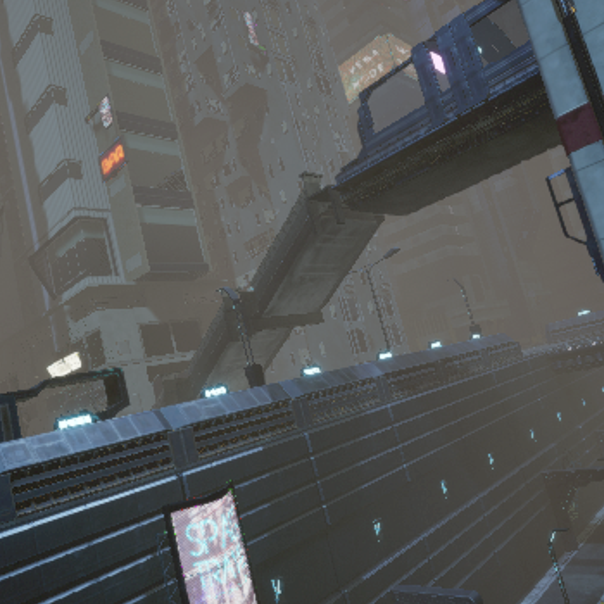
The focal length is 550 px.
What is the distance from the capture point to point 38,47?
41.2 metres

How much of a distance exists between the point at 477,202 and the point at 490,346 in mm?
46271

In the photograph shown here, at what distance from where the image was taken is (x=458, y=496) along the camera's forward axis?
28.6 meters

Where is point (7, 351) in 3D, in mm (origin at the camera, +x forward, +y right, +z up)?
(48732, -27211, -4544)

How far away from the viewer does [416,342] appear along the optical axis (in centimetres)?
7451

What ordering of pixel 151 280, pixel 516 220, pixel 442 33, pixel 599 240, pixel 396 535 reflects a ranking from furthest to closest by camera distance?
pixel 516 220 > pixel 151 280 > pixel 396 535 > pixel 442 33 > pixel 599 240

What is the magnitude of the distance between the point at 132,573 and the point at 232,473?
15.0 feet

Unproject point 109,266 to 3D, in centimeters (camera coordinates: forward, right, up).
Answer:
(4037, -1450, 263)

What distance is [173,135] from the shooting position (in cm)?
4440

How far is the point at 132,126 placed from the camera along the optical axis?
41430mm

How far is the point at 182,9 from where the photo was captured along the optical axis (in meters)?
57.3

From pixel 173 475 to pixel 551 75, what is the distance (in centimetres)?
1615

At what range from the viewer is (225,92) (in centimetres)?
5286

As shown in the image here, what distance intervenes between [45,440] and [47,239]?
31.1 m

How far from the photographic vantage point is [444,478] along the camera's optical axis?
2808cm

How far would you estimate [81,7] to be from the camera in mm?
42460

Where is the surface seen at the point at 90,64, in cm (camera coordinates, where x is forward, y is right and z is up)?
(4206, -1645, 1830)

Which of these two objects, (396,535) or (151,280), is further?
(151,280)

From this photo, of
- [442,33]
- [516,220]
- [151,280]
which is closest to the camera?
[442,33]

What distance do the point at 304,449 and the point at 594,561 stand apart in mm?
22622

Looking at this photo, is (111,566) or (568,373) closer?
(111,566)

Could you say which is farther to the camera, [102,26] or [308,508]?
[102,26]

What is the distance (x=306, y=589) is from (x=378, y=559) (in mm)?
4451
